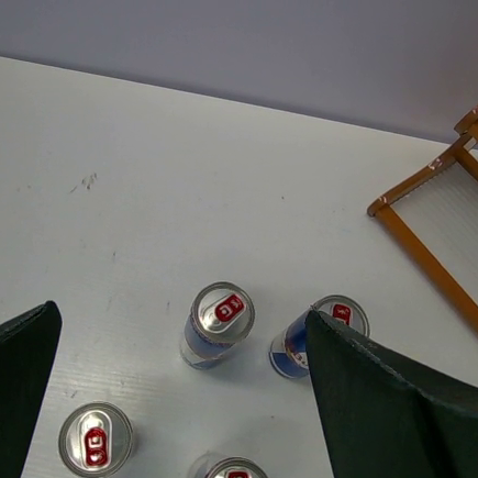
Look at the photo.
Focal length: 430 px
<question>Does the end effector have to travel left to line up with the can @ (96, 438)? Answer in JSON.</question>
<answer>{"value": true}</answer>
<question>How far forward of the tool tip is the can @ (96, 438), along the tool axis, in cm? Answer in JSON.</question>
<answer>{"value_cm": 1.6}</answer>
